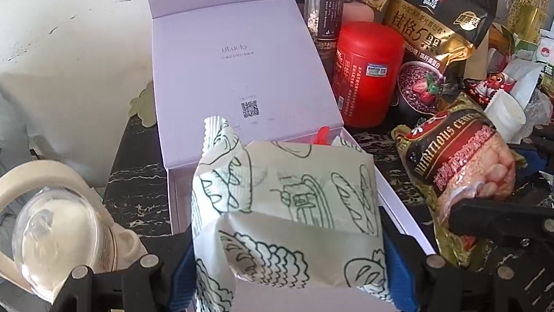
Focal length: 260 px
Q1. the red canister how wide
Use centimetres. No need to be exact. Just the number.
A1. 9

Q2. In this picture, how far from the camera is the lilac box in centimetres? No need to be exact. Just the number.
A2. 32

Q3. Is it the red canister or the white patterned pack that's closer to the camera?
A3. white patterned pack

